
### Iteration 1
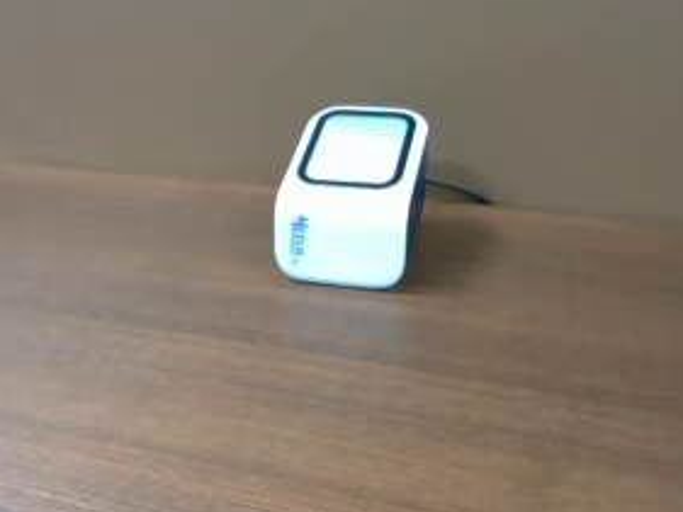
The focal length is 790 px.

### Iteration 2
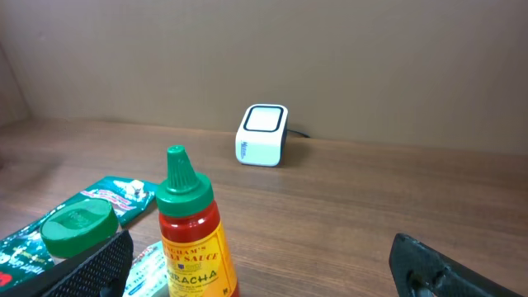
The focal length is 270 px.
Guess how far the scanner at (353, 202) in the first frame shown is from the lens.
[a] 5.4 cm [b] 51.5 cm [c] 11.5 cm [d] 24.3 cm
b
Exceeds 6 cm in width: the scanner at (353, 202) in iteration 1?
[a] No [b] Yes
b
